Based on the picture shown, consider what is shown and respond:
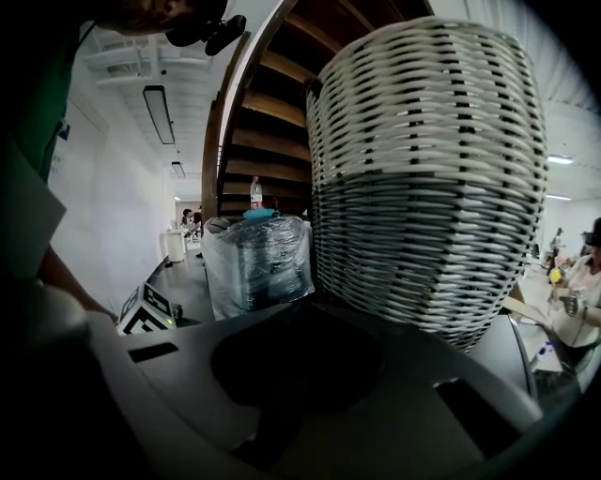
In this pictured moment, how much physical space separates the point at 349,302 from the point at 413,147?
176 mm

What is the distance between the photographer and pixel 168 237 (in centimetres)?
298.3

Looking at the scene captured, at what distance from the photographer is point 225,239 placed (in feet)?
1.864

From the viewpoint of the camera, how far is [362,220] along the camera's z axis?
134 mm

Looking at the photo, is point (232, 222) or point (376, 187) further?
point (232, 222)

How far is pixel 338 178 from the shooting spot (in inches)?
5.70

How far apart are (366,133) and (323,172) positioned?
0.241 feet

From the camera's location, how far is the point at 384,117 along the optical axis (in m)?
0.083

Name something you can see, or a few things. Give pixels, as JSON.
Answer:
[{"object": "basket", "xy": [433, 168]}]

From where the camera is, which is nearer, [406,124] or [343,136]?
[406,124]

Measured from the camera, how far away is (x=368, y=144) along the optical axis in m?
0.103

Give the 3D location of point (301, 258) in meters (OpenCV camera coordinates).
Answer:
(0.004, 0.121, 0.782)

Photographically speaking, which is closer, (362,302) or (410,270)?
(410,270)

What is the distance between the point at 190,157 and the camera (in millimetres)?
2760

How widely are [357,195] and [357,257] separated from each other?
0.067m

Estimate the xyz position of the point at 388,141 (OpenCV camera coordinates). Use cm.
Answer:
(6.9, -7.6, 8.9)

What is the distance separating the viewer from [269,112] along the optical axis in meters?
0.755

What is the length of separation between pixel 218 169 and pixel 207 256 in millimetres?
866
